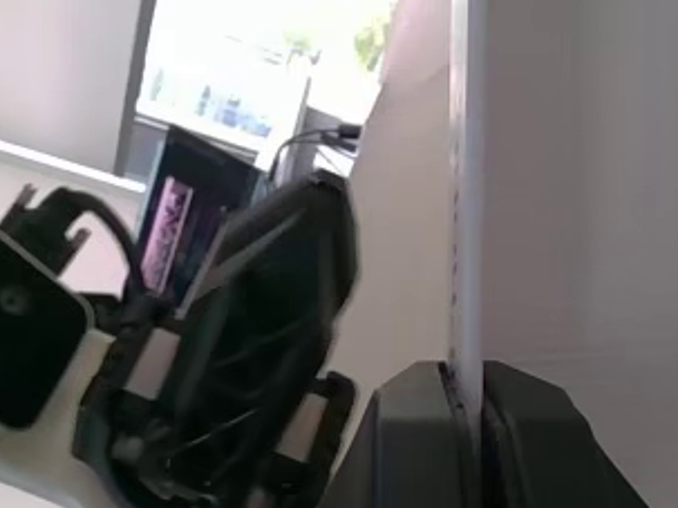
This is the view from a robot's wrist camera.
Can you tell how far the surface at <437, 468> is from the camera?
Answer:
about 6.9 cm
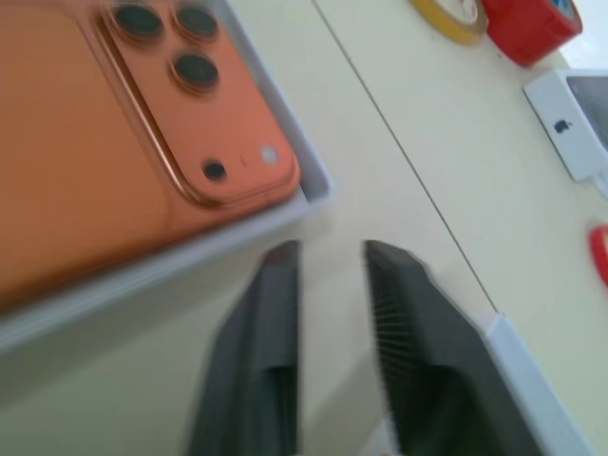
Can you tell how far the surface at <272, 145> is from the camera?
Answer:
about 12.8 cm
